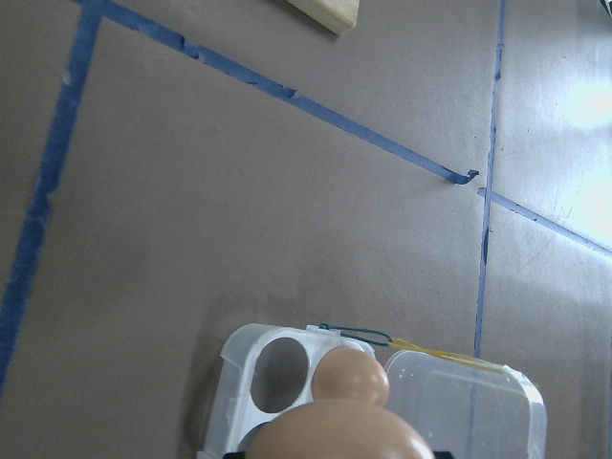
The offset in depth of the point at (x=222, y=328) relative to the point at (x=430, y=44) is -6 inches.
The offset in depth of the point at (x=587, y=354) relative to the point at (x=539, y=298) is 4 inches.
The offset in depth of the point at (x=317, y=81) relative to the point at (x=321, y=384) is 2 inches.
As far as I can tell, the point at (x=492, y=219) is 19 inches from the camera.
